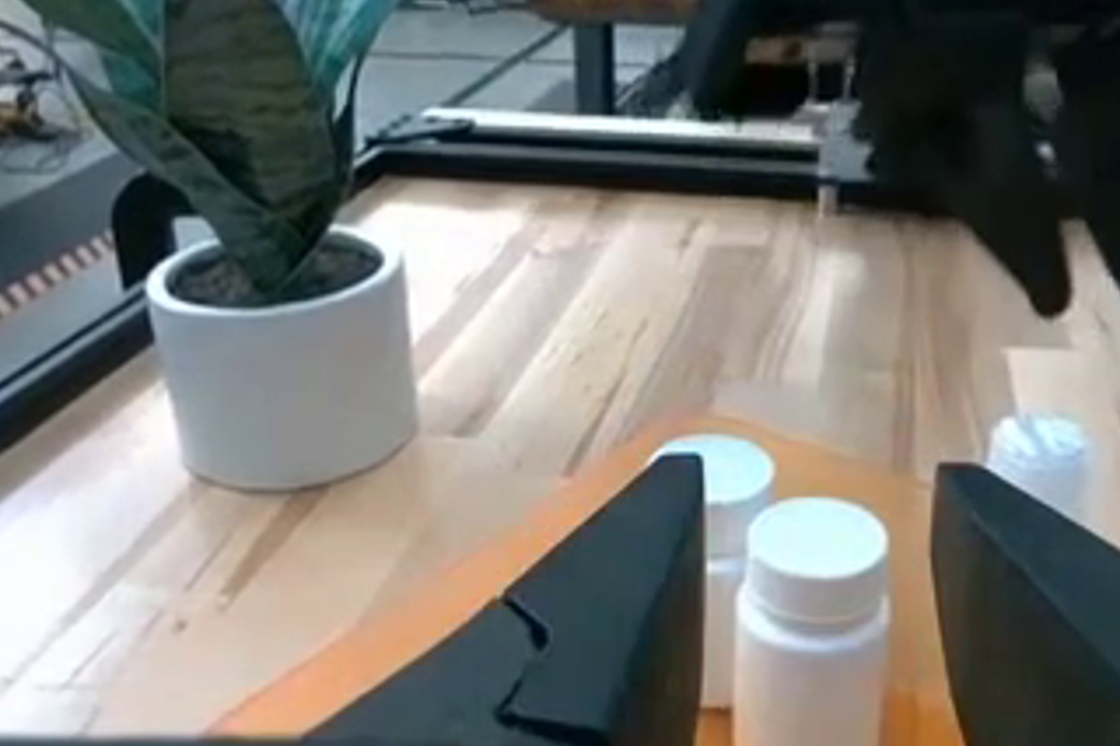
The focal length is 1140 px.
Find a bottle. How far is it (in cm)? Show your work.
Location: (817, 576)
Edge pixels: (735, 643), (886, 648)
Size in pixels = sqrt((886 - 735)^2 + (648 - 643)^2) = 151 px
Real size ≈ 3.8 cm
Depth = focal length * real size / size in pixels = 1140 * 3.8 / 151 = 28.7 cm
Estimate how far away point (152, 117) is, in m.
0.38
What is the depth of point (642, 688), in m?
0.07
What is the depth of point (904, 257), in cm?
67.6
